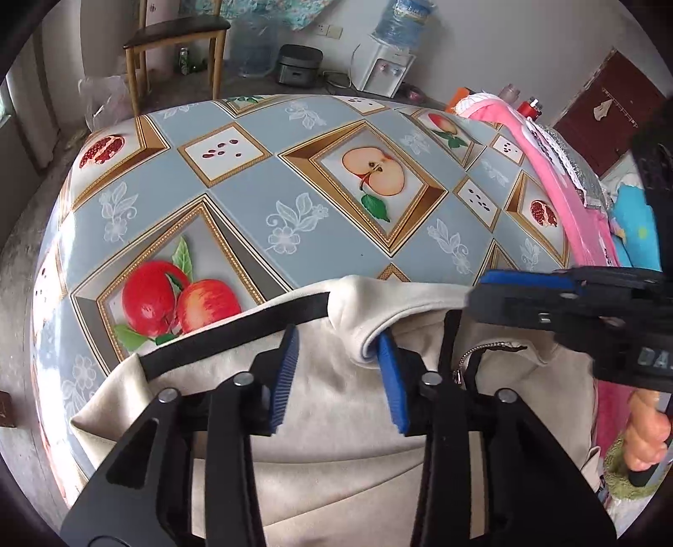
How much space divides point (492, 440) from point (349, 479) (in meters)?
0.097

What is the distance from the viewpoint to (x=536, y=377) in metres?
0.179

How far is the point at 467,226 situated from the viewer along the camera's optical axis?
0.255m

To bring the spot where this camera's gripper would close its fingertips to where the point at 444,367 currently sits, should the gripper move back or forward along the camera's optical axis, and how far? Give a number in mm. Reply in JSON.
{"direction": "forward", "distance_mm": 27}

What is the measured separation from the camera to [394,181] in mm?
246

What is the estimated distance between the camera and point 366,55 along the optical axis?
1.183m

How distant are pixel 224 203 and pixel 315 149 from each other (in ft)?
0.352

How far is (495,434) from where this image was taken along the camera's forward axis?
53 millimetres

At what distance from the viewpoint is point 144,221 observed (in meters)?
0.151

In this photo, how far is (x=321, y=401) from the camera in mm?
134

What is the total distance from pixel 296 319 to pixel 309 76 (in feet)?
4.606

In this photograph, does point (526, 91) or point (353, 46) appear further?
point (526, 91)

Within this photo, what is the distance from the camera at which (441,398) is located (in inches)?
2.60

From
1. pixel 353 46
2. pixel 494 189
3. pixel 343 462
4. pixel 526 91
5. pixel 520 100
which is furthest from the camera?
pixel 526 91

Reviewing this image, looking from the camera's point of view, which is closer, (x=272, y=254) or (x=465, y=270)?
(x=272, y=254)

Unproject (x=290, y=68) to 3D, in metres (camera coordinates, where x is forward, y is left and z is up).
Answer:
(1.017, 0.246, 1.022)

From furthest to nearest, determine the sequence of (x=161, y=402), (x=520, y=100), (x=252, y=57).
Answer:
(x=252, y=57), (x=520, y=100), (x=161, y=402)

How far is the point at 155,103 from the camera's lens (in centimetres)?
81.5

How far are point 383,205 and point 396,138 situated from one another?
0.401 ft

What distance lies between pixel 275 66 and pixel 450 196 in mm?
1369

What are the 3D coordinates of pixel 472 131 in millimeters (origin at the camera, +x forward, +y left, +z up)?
(386, -249, 255)

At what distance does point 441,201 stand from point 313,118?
0.550ft

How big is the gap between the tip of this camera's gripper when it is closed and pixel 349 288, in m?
0.026

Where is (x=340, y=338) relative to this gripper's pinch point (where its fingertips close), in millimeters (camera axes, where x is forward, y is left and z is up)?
(16, -1, -6)

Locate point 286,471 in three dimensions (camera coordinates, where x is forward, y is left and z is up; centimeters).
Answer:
(10.5, 2.8, -11.0)

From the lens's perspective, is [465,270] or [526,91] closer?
[465,270]

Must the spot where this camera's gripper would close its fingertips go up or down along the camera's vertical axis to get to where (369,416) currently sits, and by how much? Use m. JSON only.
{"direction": "down", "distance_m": 0.055}
